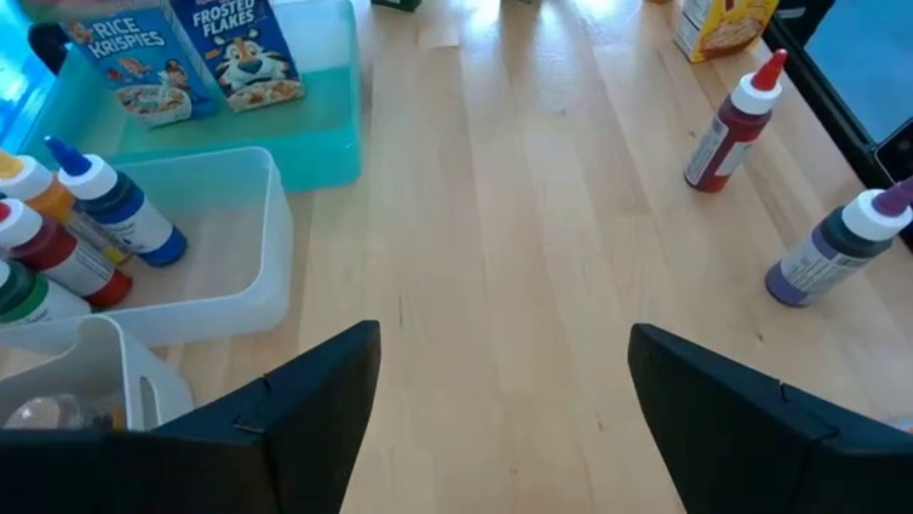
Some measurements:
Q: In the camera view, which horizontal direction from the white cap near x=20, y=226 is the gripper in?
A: Right
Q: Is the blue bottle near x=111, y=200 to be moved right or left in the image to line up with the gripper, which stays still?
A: Right
